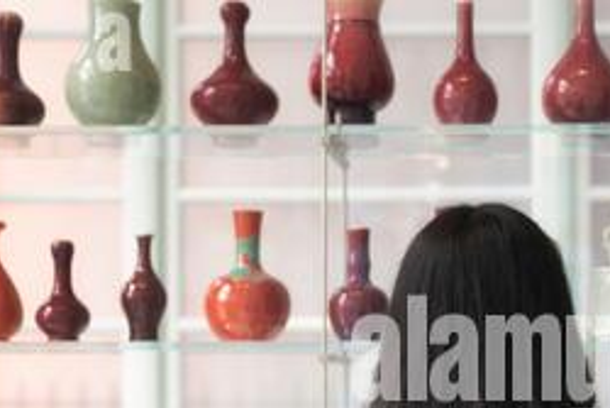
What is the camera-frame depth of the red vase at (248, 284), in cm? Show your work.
Edge pixels: (247, 209), (247, 341)
Actual size parallel to the image plane ≈ 25.6 cm
Size in the image = 341 − 209 = 132 px
Focal length ≈ 1760 px
Depth = focal length × actual size ÷ size in the image = 1760 × 25.6 ÷ 132 = 341.3 cm
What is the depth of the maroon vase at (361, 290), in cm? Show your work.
Edge pixels: (365, 227), (341, 340)
Actual size parallel to the image plane ≈ 22.3 cm
Size in the image = √((365 − 341)² + (340 − 227)²) = 116 px
Depth = focal length × actual size ÷ size in the image = 1760 × 22.3 ÷ 116 = 338.3 cm
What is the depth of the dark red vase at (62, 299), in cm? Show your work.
Edge pixels: (62, 239), (62, 341)
Actual size parallel to the image plane ≈ 20.0 cm
Size in the image = 341 − 239 = 102 px
Depth = focal length × actual size ÷ size in the image = 1760 × 20.0 ÷ 102 = 345.1 cm
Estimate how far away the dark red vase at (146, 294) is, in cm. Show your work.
Edge pixels: (143, 234), (143, 342)
Actual size parallel to the image plane ≈ 21.0 cm
Size in the image = 342 − 234 = 108 px
Depth = focal length × actual size ÷ size in the image = 1760 × 21.0 ÷ 108 = 342.2 cm
